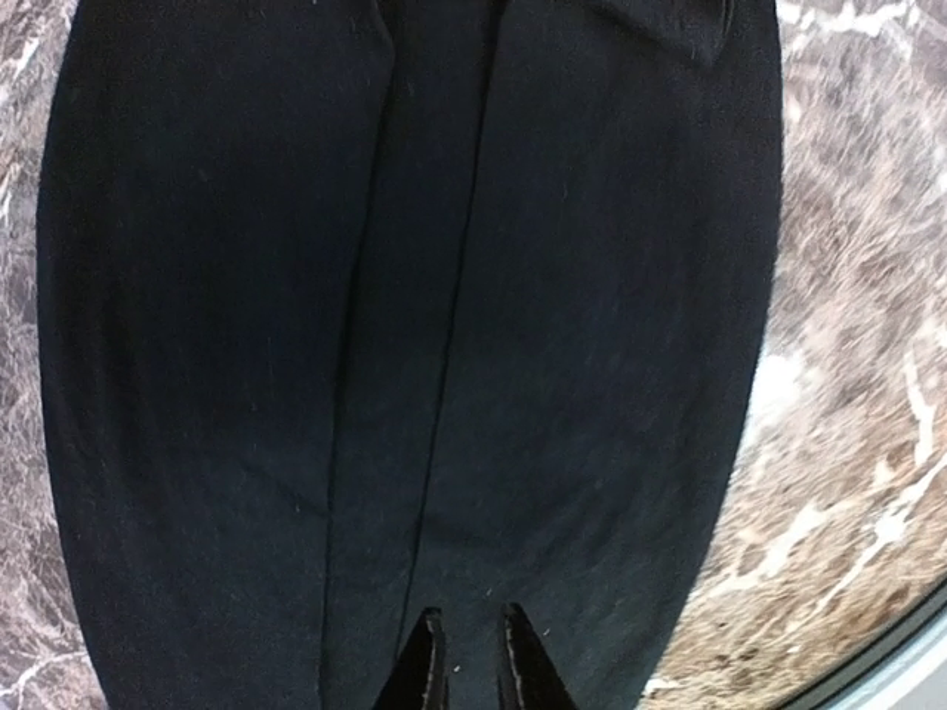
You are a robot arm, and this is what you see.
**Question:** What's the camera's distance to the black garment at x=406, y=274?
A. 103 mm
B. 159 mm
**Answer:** B

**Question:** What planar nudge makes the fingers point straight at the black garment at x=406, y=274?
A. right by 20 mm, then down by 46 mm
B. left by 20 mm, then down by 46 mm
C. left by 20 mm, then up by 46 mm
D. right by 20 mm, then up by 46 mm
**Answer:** C

